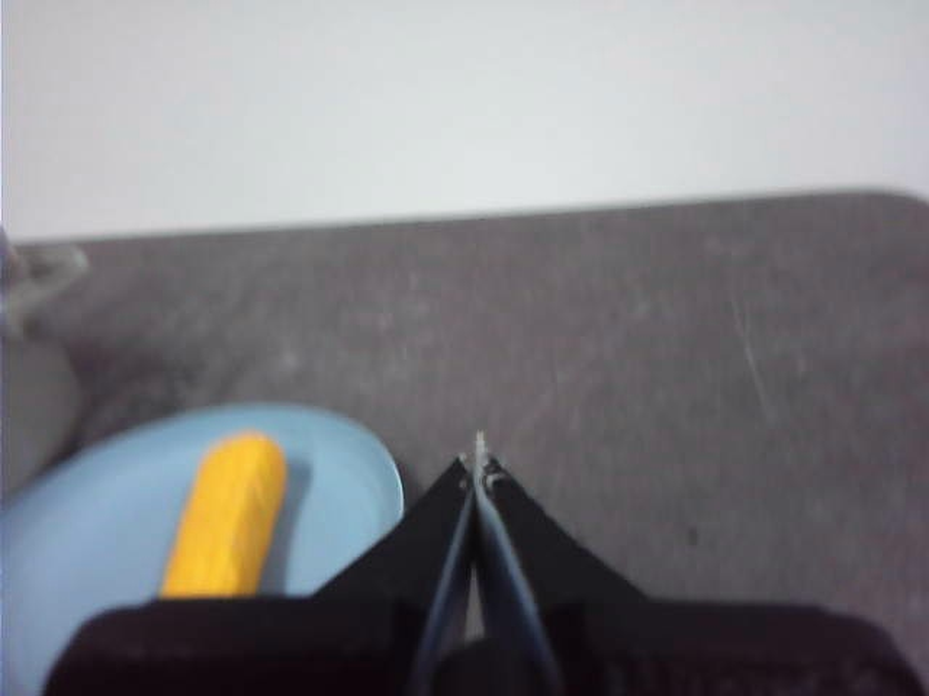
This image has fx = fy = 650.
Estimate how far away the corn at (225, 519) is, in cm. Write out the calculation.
Physical span ≈ 4.0 cm
Edge pixels: (186, 508), (272, 532)
Span in pixels = √((272 - 186)² + (532 - 508)²) = 89 px
Distance from the camera = focal length · physical span / span in pixels = 650 · 4.0 / 89 = 29.2 cm
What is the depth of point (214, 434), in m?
0.39
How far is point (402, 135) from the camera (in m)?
0.74
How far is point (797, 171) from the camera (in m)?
0.75
